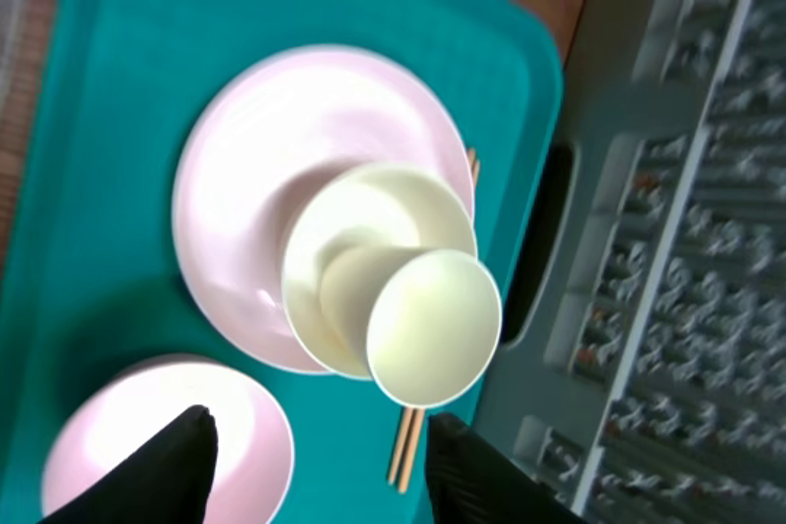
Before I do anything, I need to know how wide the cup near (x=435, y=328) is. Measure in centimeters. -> roughly 8.9 cm
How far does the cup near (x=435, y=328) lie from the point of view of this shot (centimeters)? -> roughly 25.8 cm
